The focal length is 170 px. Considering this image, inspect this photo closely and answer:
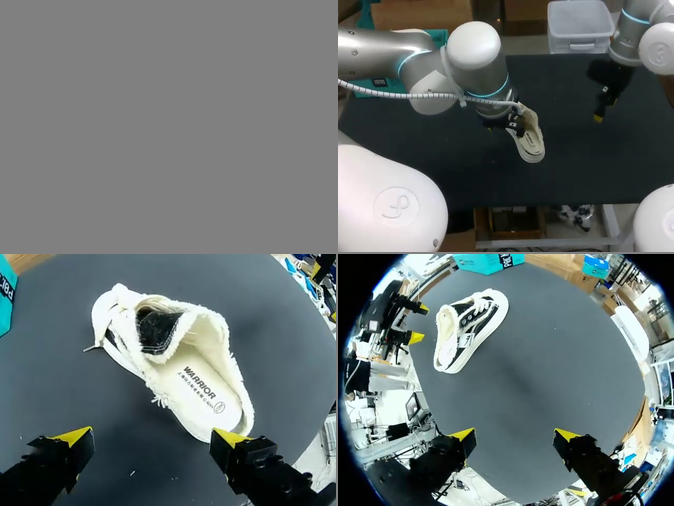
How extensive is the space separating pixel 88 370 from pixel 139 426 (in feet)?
0.35

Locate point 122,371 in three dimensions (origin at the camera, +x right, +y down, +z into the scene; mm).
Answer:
(-62, -12, 223)

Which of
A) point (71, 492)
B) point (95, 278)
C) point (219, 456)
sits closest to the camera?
point (219, 456)

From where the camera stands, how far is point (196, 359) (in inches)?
6.62

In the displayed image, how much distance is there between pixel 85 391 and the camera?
0.21m

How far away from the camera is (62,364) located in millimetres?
215

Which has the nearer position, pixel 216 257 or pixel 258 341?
pixel 258 341

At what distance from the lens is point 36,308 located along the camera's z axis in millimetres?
240

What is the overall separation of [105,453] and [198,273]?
365 mm

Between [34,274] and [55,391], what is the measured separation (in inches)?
14.33

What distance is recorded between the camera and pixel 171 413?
0.704ft

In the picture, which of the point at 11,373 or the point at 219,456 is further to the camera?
the point at 11,373

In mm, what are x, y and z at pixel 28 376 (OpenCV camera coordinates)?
(-226, -3, 203)

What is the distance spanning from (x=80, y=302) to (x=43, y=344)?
0.10 metres

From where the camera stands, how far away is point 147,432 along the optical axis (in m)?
0.20

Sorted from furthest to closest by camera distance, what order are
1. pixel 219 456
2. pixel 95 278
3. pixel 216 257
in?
pixel 216 257, pixel 95 278, pixel 219 456

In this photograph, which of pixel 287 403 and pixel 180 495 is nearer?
pixel 180 495

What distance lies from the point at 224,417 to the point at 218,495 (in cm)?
12.4

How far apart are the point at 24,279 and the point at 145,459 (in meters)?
0.52

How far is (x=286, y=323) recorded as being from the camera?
11.31 inches

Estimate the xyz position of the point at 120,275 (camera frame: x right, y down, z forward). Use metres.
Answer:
(-0.090, -0.209, 0.277)

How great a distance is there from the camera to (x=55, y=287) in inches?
10.19

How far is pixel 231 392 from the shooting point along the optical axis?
17.3cm
